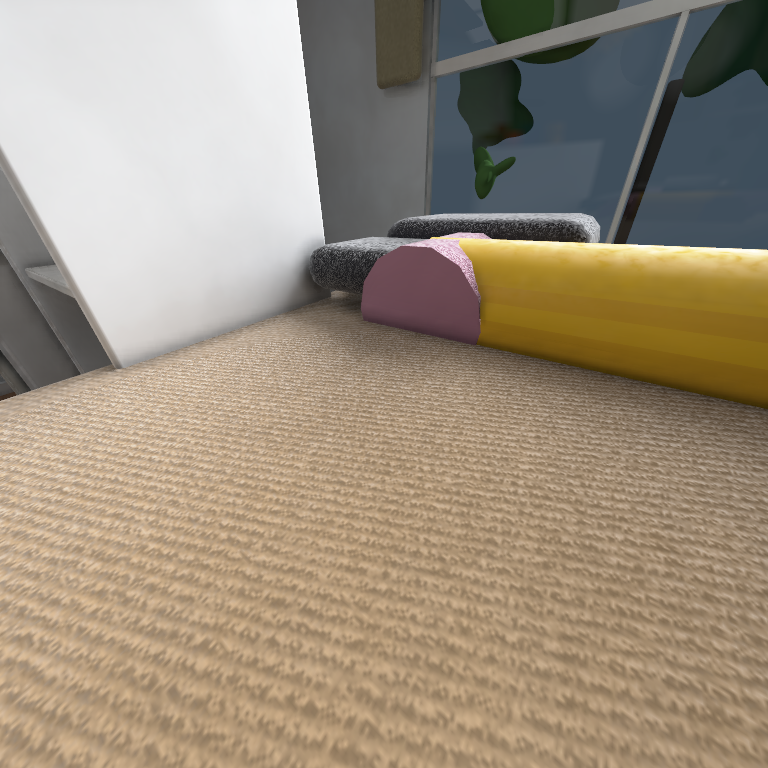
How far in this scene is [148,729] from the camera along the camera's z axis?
172 mm

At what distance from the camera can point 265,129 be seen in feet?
2.131

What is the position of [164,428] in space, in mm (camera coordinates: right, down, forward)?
(-299, 61, 406)

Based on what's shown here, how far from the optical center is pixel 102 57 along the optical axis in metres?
0.438

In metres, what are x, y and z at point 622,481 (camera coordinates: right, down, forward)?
(0.249, 0.102, 0.311)

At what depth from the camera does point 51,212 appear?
17.30 inches

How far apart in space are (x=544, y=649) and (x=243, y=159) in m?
0.881

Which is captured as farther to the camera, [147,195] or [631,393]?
[147,195]

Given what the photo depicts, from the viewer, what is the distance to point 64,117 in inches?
16.73

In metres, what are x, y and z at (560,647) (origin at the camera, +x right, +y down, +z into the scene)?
(0.117, 0.175, 0.198)

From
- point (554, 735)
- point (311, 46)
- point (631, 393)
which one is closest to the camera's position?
point (554, 735)

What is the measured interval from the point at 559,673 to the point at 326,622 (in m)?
0.154

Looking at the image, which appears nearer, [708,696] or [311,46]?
[708,696]

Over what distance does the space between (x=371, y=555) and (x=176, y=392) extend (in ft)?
1.383

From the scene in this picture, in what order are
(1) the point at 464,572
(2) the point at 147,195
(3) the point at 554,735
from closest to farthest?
(3) the point at 554,735, (1) the point at 464,572, (2) the point at 147,195

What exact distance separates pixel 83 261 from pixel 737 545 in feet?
2.896

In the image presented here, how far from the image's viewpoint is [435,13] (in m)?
1.437

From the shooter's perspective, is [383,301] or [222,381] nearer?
[222,381]

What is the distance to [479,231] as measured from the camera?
2.550 feet

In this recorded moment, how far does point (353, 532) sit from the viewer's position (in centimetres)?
27.1

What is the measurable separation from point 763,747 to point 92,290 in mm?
848

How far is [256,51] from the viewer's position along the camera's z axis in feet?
1.951

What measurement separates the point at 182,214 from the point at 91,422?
1.341 feet
